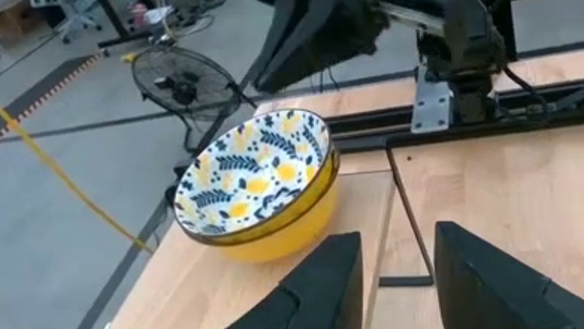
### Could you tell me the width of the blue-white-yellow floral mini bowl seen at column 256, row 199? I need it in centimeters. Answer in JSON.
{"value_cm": 11.3}

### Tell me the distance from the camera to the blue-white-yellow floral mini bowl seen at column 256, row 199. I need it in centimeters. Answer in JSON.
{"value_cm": 36.6}

